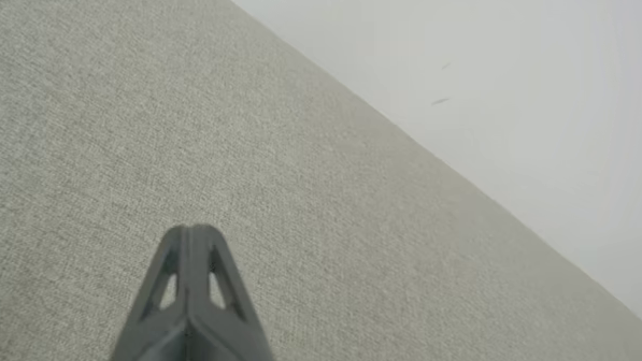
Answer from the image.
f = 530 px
lens-to-point at 194,187 distance: 9.1 inches
measured depth of the point at 624,23: 25.1 inches
viewer distance to the point at 236,26: 14.8 inches
nearer to lens (the point at 72,269 / the point at 224,172): The point at 72,269
estimated 3D distance, the point at 224,172 to the point at 624,23: 21.5 inches
distance from the point at 194,187 to the point at 124,220: 1.7 inches
the point at 72,269 to the point at 481,311 straight line: 10.5 inches
